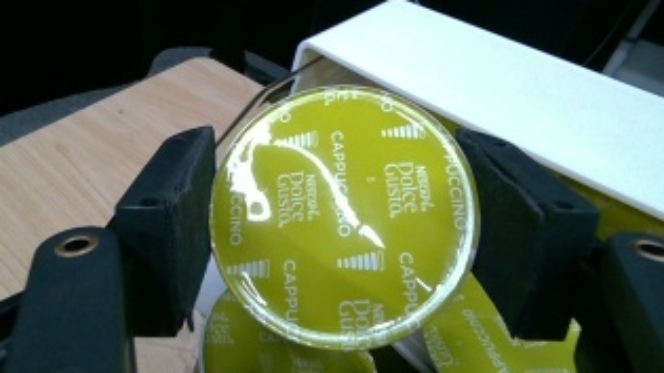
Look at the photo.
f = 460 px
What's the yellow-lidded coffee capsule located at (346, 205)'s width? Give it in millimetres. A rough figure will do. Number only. 45
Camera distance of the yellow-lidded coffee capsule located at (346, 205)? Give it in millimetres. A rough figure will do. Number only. 77
